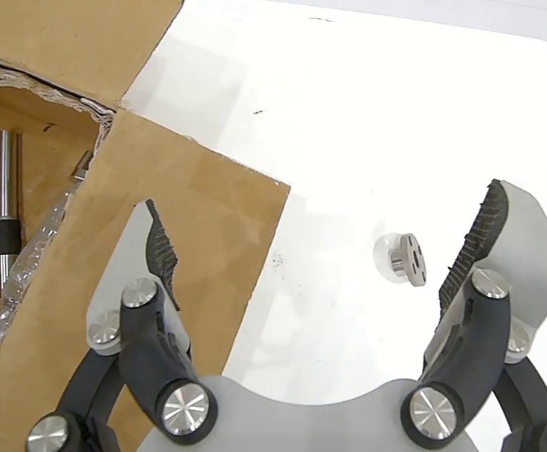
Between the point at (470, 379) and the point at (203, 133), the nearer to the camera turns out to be the point at (470, 379).
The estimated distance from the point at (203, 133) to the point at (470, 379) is fourteen inches.
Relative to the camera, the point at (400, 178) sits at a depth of fifteen inches.
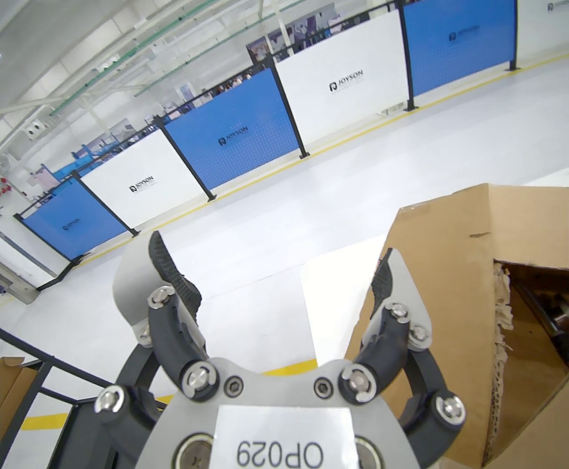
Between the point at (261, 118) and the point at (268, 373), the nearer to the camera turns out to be the point at (268, 373).
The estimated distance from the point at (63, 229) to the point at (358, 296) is one hundred seventy-six inches.
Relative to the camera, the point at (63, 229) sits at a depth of one hundred twenty-four inches.
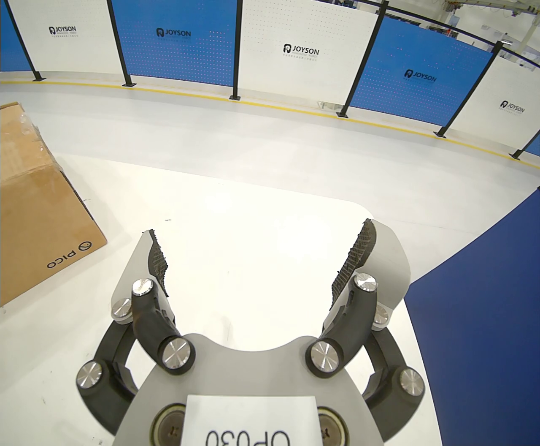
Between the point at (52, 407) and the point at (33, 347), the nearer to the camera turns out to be the point at (52, 407).
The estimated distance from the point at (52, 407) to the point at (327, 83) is one hundred eighteen inches.
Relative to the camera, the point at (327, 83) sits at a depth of ninety-one inches.
